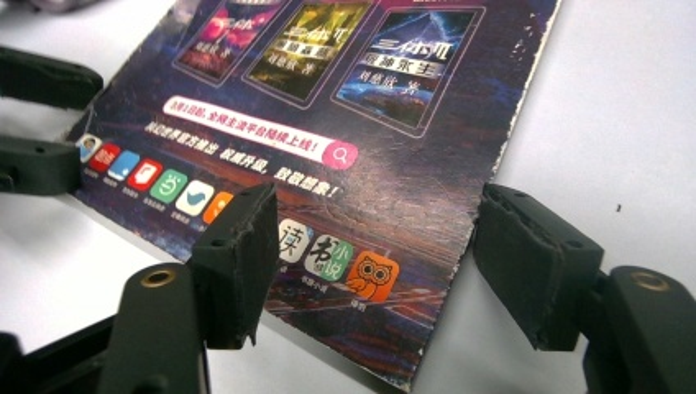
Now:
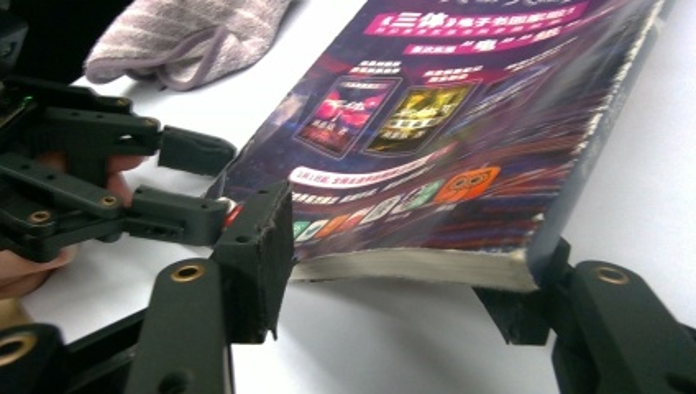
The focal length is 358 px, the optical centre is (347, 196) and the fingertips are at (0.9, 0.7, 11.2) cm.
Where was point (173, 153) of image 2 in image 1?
[11, 80]
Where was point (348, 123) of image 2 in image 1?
[232, 44]
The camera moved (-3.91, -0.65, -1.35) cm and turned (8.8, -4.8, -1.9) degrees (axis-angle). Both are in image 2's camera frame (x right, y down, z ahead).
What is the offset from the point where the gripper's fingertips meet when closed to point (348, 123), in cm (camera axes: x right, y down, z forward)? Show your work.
Same point in image 1: (232, 44)
Lens distortion: small
With the camera's turn undone = (232, 44) rotated by (-8.8, 4.8, 1.9) degrees = (273, 105)
Shift in x = 273 − 348 = -75 px
Pixels from centre = 273 − 347 = -74 px
Depth = (focal length × move right − pixels from centre × move ahead) / shift = (358 × (-3.91) − (-74) × (-1.35)) / (-75) = (-1399.78 − 99.9) / (-75) = -1499.68 / (-75) = 20.0 cm
Right of the camera = (x − centre x) × depth / focal length = (348 − 347) × 20.0 / 358 = 0.1 cm
Down from the camera = (y − centre y) × depth / focal length = (123 − 196) × 20.0 / 358 = -4.1 cm
Offset = (right, down, depth) − fingertips = (0.1, -4.1, 20.0) − (0.9, 0.7, 11.2) = (-0.8, -4.8, 8.8) cm
Is that point where the fingertips would close? no
